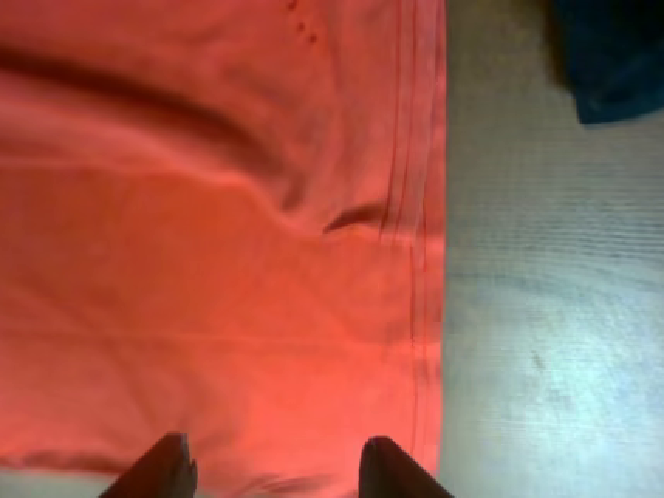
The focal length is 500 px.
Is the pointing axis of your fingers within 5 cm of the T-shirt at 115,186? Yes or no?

no

